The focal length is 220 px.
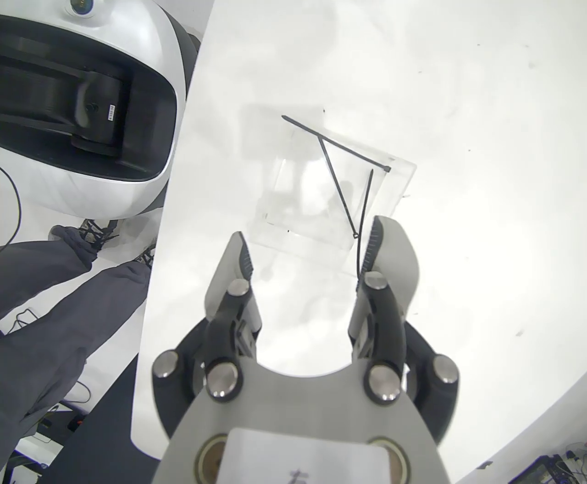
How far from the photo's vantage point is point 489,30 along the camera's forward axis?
0.150 m

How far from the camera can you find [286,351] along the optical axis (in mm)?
254

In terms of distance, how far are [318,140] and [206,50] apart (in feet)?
0.363

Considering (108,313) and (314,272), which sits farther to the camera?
(108,313)

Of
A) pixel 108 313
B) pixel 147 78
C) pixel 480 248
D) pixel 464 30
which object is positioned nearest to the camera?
pixel 464 30

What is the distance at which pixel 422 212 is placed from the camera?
0.643 feet

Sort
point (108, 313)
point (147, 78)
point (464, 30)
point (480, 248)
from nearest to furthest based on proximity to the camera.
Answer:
point (464, 30)
point (480, 248)
point (147, 78)
point (108, 313)

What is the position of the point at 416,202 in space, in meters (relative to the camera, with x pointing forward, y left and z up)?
(0.193, -0.106, 0.023)

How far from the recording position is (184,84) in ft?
1.756

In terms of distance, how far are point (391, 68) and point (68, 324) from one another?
2.986 feet

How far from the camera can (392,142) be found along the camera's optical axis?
0.588ft

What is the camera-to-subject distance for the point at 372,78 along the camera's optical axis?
0.166 metres

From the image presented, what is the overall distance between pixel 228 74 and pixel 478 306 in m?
0.325

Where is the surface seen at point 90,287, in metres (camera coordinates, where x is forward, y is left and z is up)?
(0.697, 0.709, -0.204)

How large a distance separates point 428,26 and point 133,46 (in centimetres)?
59.2

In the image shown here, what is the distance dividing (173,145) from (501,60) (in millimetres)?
651

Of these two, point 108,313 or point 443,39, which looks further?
point 108,313

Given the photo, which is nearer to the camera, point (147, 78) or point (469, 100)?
point (469, 100)

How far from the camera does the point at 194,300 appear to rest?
0.765 feet

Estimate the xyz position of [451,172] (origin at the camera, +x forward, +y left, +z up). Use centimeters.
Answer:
(18.4, -13.2, 4.8)

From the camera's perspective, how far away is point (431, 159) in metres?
0.182

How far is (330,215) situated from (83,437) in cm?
87.4

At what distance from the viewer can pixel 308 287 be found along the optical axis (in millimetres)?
224
